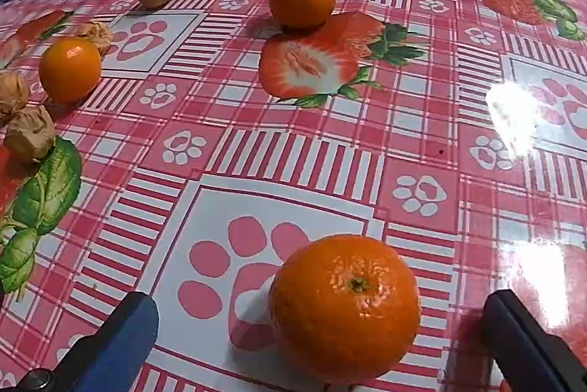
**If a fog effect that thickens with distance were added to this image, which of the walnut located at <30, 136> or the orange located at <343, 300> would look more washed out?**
the walnut

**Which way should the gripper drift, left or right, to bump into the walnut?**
left

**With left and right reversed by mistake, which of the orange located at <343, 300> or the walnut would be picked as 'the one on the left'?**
the orange

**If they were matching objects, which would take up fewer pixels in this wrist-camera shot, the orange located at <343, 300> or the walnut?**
the walnut

